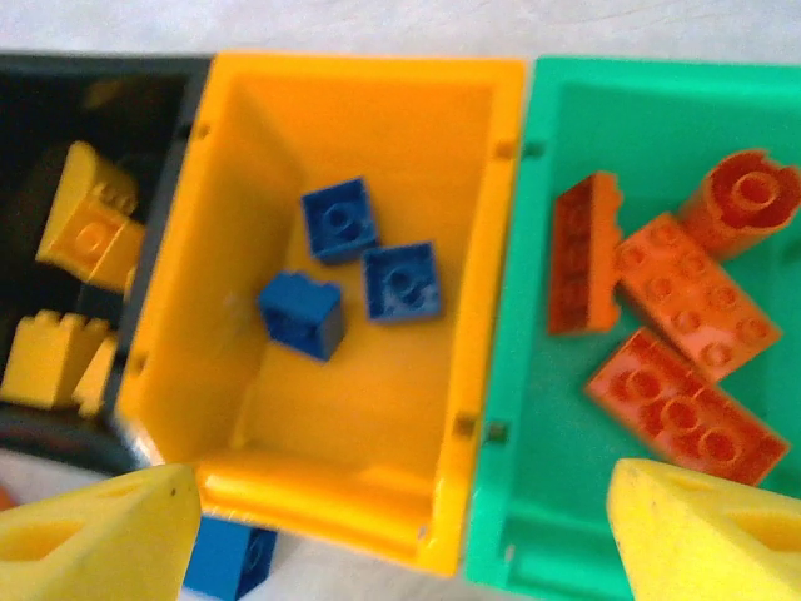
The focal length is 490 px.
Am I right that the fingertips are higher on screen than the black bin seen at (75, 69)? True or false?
False.
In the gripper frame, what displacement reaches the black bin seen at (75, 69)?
It's 14cm left, 7cm up and 17cm forward.
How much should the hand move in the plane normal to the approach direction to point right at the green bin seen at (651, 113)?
You'd move 8cm right and 6cm up.
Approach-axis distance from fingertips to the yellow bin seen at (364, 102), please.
Around 14cm forward.
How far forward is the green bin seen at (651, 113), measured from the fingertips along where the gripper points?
About 11cm along the axis.
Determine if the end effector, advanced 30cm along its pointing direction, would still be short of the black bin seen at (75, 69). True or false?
false
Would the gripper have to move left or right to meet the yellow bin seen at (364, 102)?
Should be left.
